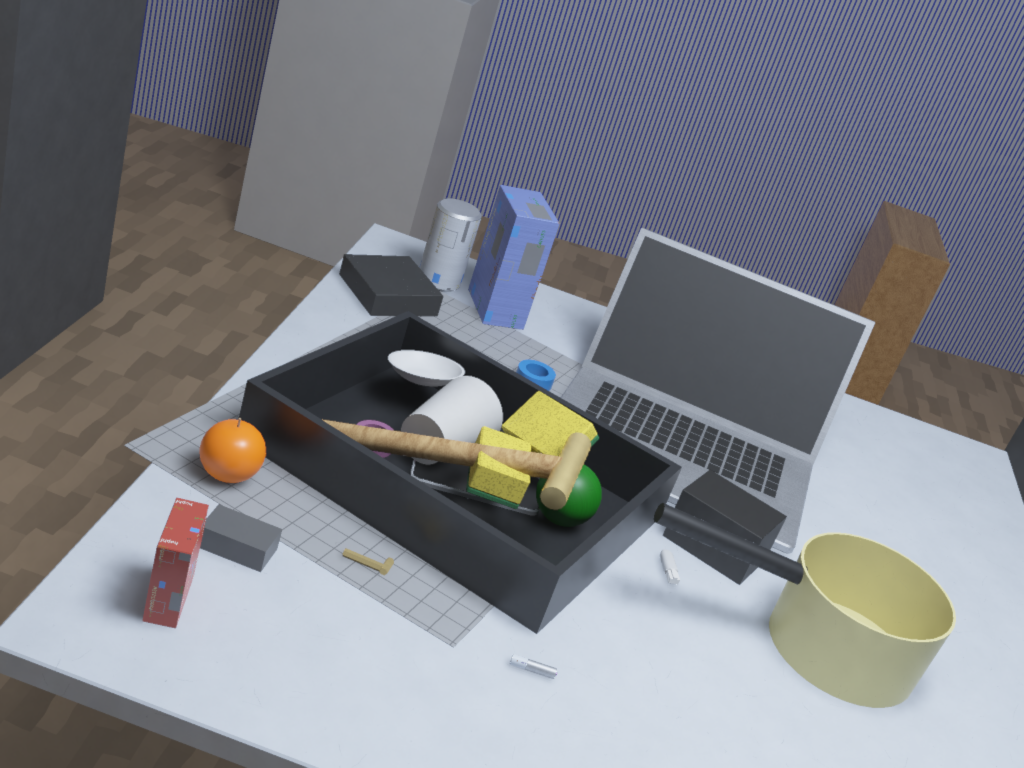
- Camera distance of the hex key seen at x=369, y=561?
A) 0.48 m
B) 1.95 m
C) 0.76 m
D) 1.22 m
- D
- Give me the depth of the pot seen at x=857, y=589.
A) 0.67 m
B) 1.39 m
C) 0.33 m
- B
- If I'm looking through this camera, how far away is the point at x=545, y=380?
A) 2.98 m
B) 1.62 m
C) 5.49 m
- B
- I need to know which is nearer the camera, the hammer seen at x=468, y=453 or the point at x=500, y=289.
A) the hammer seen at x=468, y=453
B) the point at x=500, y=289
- A
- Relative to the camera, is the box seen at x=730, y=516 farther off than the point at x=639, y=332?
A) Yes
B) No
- B
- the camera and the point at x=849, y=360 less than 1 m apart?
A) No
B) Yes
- A
